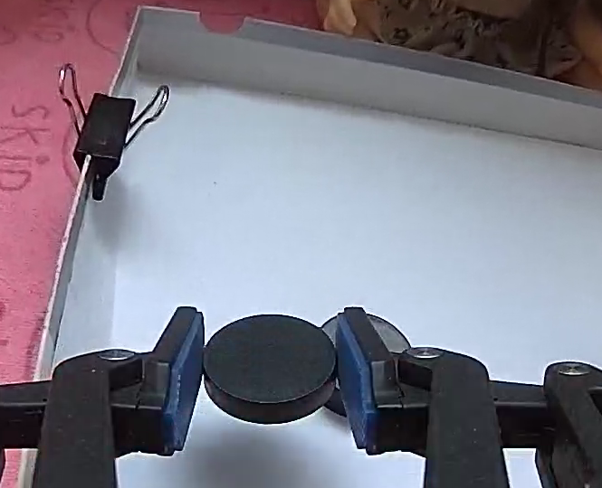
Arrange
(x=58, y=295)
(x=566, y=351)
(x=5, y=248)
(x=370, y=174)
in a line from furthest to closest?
(x=370, y=174) → (x=566, y=351) → (x=5, y=248) → (x=58, y=295)

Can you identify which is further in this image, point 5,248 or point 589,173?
point 589,173

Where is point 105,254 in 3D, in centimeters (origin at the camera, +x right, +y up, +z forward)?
(-6.5, -0.4, 22.1)

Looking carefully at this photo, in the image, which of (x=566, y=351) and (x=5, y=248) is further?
(x=566, y=351)

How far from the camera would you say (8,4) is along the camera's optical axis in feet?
1.077

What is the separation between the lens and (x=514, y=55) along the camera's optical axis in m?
0.371

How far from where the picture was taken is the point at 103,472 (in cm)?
7.3

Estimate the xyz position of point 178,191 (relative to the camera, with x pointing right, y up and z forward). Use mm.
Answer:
(-47, 20, 256)

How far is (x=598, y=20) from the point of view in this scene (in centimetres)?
35.2

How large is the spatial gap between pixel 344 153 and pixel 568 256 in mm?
111

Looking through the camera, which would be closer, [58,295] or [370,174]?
[58,295]

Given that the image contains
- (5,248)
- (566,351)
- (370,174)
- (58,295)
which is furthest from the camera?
(370,174)

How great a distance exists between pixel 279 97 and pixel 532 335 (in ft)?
0.522

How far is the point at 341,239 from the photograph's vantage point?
260 millimetres

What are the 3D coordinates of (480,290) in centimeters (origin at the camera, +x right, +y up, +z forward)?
(7.0, -1.9, 26.0)

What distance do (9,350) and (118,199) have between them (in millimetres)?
73

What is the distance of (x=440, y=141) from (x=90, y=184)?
0.576 ft

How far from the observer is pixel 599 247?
0.970 ft

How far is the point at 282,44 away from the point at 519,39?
15.3cm

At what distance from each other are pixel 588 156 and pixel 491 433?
0.999 feet

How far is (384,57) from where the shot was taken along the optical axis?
0.309 metres

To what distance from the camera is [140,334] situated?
207 millimetres

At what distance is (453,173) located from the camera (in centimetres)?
30.7
